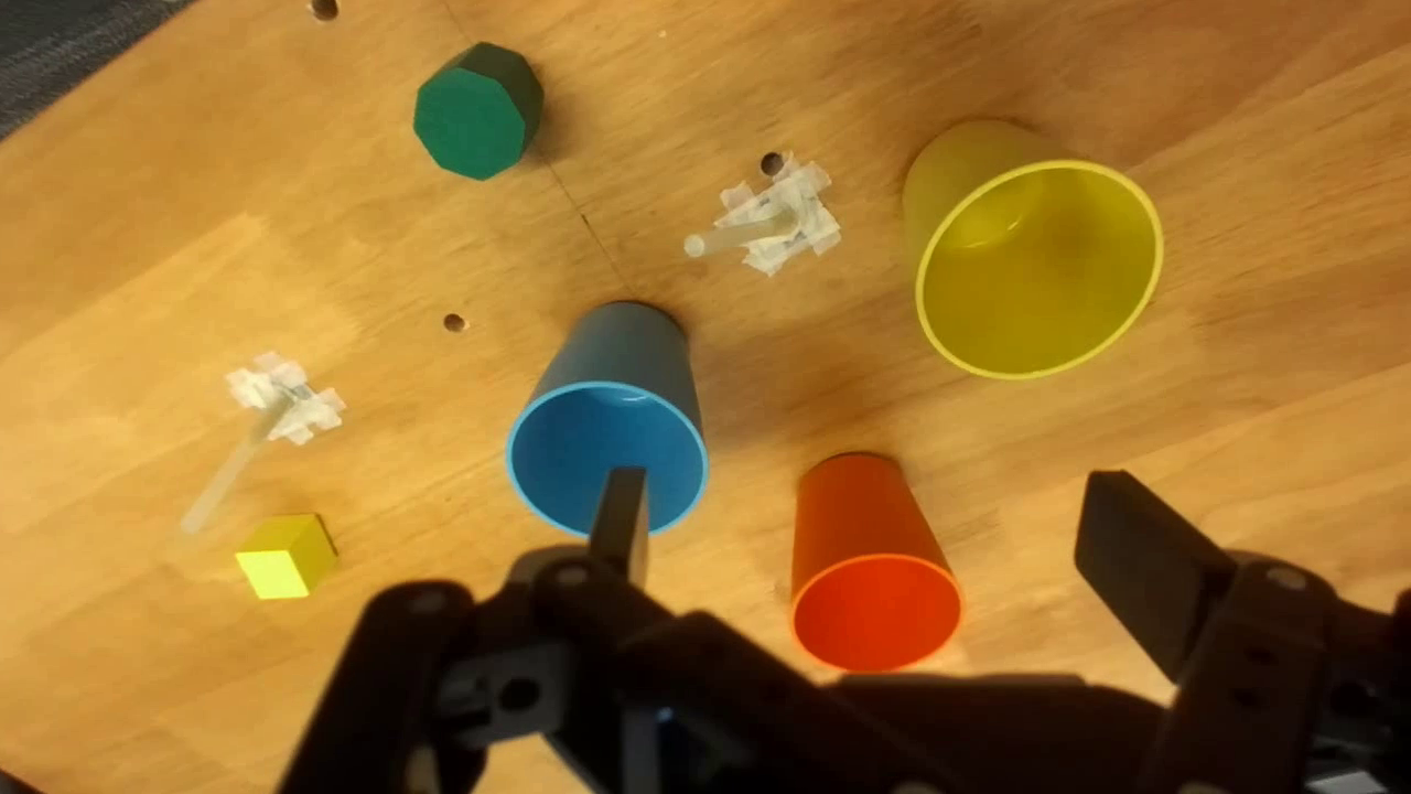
Operator: If the photo is rotated 180 degrees, on which side of the red-orange tumbler does the yellow cube at (287, 555) appear, left or right?
Robot: right
Operator: Were the green many-sided block at (482, 97) exchanged with an item placed at the very middle of the picture, in which direction, left or right, would the item be carried?
Robot: left
Operator: If a robot that mixes up left and right were told to grab the one on the right in this view, which of the yellow cup or the yellow cube at (287, 555) would it grab?
Robot: the yellow cube
Operator: Reading the photo left to right like a line of English text, do you come to the yellow cup before or after the photo's centre?
Robot: after
Operator: If a flashlight at the green many-sided block at (482, 97) were aimed straight at the red-orange tumbler, which way across the photo would its beam point, left or right?
Robot: right
Operator: A robot reported the yellow cube at (287, 555) as the less distant object compared with the green many-sided block at (482, 97). Was that report accurate?
Robot: no
